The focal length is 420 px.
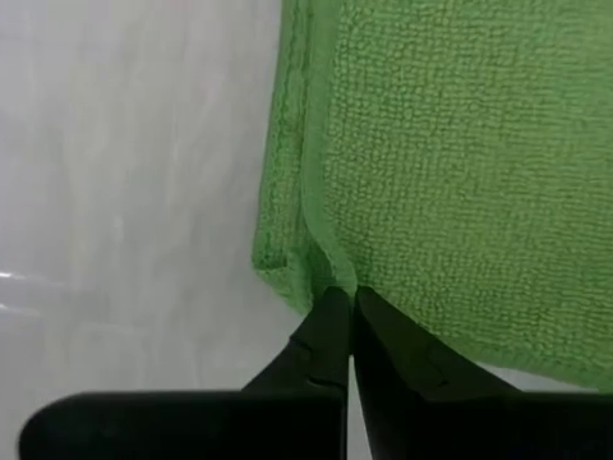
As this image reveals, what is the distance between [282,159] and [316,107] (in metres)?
0.016

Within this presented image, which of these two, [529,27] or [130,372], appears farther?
[130,372]

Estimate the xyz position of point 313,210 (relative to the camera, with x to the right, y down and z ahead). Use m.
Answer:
(0.002, -0.005, 0.114)

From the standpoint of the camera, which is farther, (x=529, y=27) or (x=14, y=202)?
(x=14, y=202)

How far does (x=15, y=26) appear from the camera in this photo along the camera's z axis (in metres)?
0.116

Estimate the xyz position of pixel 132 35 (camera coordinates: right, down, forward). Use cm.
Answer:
(-4.7, -5.3, 11.2)

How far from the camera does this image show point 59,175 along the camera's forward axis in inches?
4.75

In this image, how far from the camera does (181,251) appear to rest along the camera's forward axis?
11.9cm

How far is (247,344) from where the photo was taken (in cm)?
12.1

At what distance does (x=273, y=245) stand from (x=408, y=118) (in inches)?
1.96

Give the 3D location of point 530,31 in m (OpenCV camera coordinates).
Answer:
(0.056, -0.050, 0.102)

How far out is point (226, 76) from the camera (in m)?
0.110

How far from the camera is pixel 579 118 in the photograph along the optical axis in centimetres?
10.4

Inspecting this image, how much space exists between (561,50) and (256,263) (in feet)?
0.317

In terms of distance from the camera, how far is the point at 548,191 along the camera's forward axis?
107 mm

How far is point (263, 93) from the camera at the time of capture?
0.110 m

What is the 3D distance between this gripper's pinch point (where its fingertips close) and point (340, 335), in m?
0.034

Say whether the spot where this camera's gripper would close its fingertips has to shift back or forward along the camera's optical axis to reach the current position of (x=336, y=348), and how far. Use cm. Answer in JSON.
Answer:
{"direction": "back", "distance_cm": 3.9}

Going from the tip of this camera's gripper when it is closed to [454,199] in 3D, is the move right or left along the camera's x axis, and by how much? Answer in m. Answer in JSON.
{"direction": "right", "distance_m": 0.027}

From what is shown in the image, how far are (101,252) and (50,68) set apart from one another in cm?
5.4

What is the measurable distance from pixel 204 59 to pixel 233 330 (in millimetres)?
76

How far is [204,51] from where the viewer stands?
11.0 cm

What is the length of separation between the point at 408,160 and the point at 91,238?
3.69 inches

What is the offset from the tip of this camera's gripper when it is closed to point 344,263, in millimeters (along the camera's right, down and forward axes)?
(-2, -10, 6)
